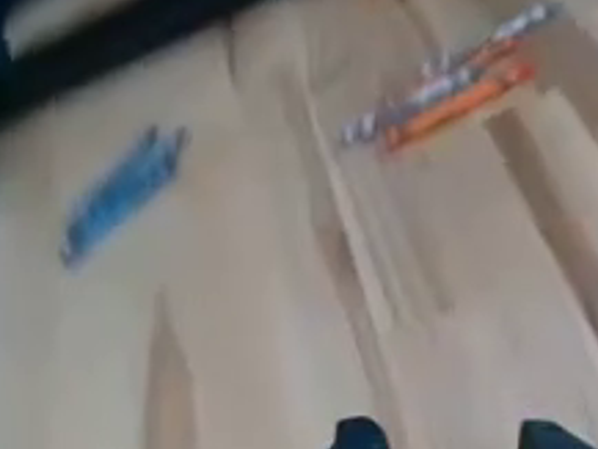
[INFO] farther from viewpoint the spot at pixel 406,293 vs the spot at pixel 332,174: the spot at pixel 332,174
[INFO] camera-to-spot at pixel 53,422 distance: 456 mm
[INFO] the spot at pixel 489,356 depth from viewpoint: 373 mm
[INFO] depth of the spot at pixel 577,274: 383 mm
[INFO] the spot at pixel 425,263 observed depth: 425 mm
[INFO] the spot at pixel 489,356 → the spot at pixel 332,174 length: 164 mm
[INFO] the spot at pixel 238,318 depth estimate: 452 mm
